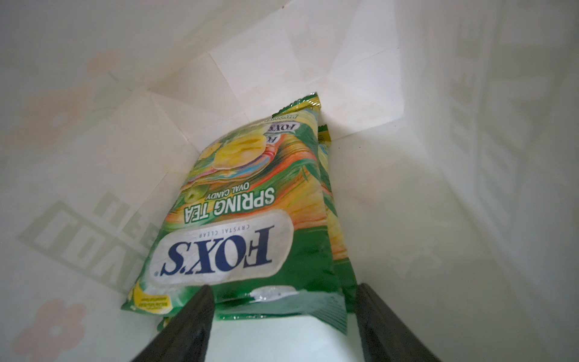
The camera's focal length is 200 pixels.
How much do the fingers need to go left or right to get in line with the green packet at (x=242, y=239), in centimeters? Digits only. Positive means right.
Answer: -2.6
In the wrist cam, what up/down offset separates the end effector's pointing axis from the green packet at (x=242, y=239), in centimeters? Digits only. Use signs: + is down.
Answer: -0.5
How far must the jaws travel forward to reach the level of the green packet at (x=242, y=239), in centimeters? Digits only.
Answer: 3.0
